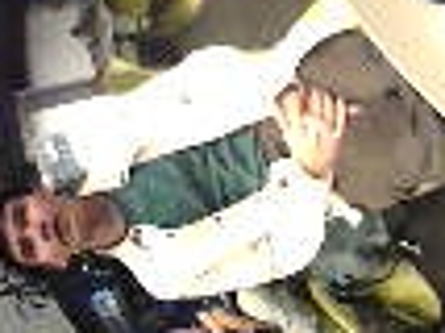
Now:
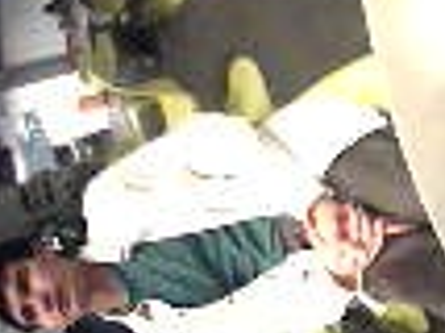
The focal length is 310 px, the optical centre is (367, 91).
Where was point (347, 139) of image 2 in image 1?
[317, 38]
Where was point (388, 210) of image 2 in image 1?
[355, 96]
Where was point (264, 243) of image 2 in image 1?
[248, 157]
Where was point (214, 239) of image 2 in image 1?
[202, 157]
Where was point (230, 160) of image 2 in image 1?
[221, 77]
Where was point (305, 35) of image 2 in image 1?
hidden
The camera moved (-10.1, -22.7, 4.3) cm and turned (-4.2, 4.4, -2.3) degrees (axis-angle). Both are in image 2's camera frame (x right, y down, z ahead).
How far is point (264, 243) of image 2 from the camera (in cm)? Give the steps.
In image 1: (248, 157)
Lens distortion: too large to triangulate
Depth by eye ≈ 58.3 cm
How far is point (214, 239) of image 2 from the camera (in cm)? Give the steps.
In image 1: (202, 157)
Lens distortion: too large to triangulate
Depth by eye ≈ 55.0 cm
